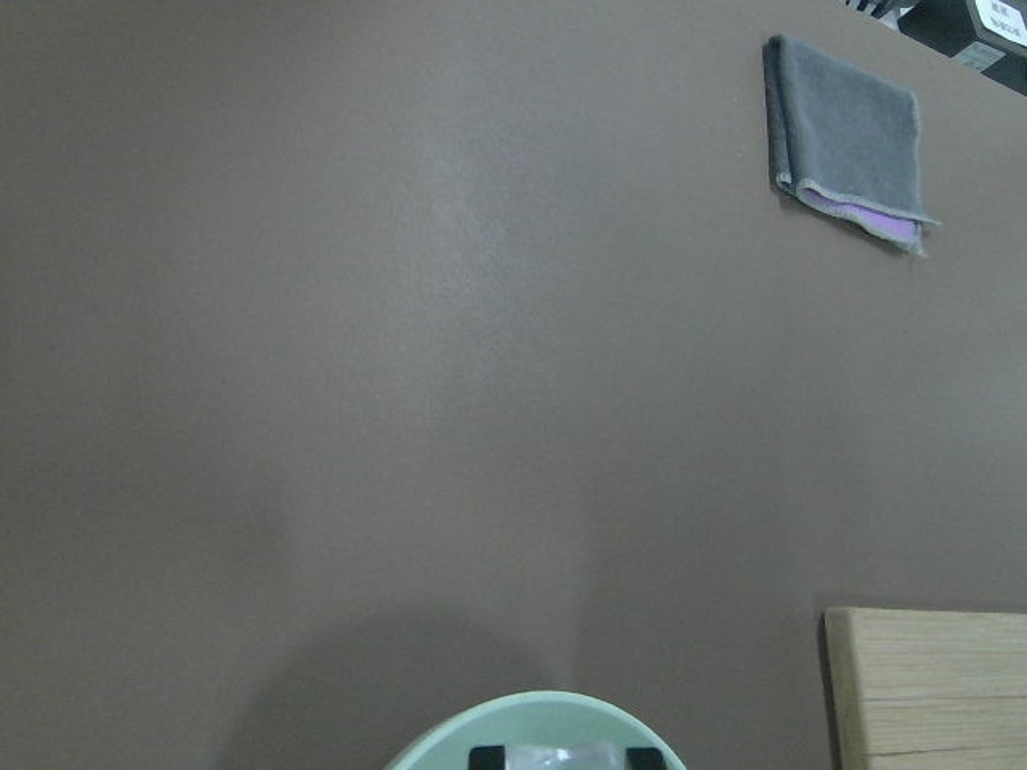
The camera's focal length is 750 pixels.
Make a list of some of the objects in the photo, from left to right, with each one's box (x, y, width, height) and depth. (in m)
1. gray cloth: [764, 35, 172, 218], 0.477 m
2. wooden board: [825, 608, 202, 162], 0.354 m

